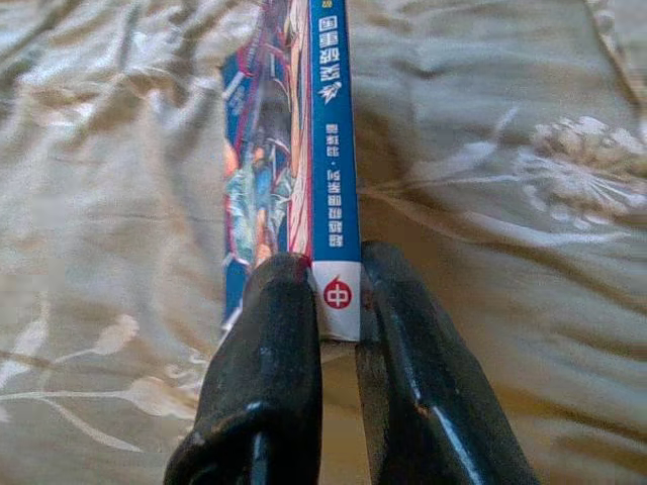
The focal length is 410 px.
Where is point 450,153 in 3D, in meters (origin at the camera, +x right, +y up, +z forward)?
(0.067, 0.043, 0.208)

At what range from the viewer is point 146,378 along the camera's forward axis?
21.9cm

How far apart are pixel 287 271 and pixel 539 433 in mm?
148

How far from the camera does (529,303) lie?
7.03 inches

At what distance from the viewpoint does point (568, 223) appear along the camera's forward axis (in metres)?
0.184

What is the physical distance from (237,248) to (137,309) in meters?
0.069

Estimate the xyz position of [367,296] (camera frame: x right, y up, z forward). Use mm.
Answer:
(9, -11, 77)

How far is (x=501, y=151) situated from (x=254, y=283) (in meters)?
0.168

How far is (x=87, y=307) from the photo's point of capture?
23.8cm

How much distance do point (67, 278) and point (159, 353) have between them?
8.2 cm

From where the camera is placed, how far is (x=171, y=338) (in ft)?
0.720

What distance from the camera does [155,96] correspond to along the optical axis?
27.9 centimetres

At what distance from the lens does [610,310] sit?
170 mm

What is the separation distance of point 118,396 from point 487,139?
23.8 cm

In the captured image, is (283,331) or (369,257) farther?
(369,257)

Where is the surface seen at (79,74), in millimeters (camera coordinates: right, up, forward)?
(-178, 121, 302)

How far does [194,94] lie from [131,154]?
57 mm

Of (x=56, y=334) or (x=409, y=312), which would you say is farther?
(x=56, y=334)

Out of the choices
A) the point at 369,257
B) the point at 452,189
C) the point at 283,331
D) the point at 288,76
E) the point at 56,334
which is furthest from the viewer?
the point at 56,334

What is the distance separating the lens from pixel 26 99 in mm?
306

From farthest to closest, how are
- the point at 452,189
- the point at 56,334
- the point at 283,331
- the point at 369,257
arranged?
the point at 56,334, the point at 452,189, the point at 369,257, the point at 283,331

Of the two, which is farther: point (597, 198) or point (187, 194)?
point (187, 194)

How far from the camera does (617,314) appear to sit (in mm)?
169
